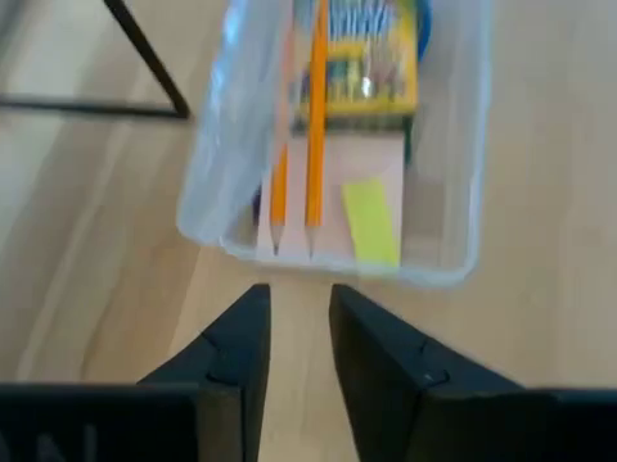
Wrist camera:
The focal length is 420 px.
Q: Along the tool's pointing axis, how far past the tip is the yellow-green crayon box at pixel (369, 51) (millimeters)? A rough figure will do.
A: 151
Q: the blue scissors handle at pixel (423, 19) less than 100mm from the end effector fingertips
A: No.
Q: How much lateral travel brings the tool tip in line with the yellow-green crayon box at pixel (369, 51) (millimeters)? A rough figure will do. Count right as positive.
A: +48
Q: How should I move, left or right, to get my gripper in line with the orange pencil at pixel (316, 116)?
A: right
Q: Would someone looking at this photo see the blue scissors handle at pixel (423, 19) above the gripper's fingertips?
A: Yes.
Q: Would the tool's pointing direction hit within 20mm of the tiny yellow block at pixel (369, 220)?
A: No.
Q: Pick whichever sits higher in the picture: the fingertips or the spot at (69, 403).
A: The fingertips.
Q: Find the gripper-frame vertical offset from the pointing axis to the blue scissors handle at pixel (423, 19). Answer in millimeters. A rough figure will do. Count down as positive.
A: -91
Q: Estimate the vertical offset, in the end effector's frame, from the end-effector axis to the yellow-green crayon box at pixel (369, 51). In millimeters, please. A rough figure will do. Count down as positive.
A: -72
